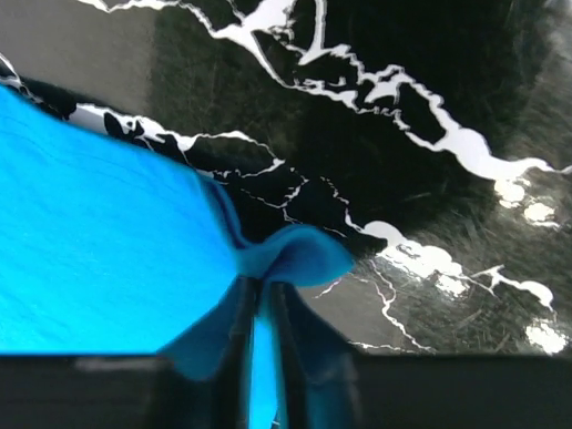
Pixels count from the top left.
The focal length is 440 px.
Operator: Report the depth value at the spot at pixel (28, 338).
Robot: roughly 23.7 cm
Operator: I'd like to know the distance between the spot at pixel (425, 150) and the spot at pixel (91, 155).
Robot: roughly 10.4 cm
Operator: For the spot at pixel (19, 53) and the spot at pixel (568, 145), how much farther from the camera is the first?
Robot: roughly 3.7 cm
Operator: please estimate depth for the spot at pixel (91, 155)
Robot: roughly 14.0 cm
Operator: Give me the range from the camera to the spot at pixel (410, 12).
Robot: roughly 8.5 cm
Operator: How far back from the lens is the spot at pixel (425, 150)?
Robot: roughly 10.2 cm
Operator: the depth at the spot at pixel (274, 2)?
Robot: roughly 9.3 cm
